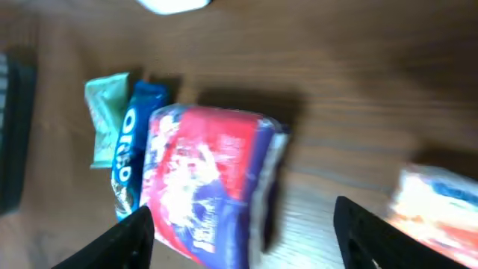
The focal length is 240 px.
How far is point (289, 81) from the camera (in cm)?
21.9
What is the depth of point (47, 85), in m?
0.463
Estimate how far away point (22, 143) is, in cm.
48.9
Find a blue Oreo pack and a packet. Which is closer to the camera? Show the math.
Blue Oreo pack: pixel (150, 98), depth ≈ 27.3 cm
Packet: pixel (214, 149), depth ≈ 19.3 cm
Comparison: 19.3 < 27.3
Closer: packet
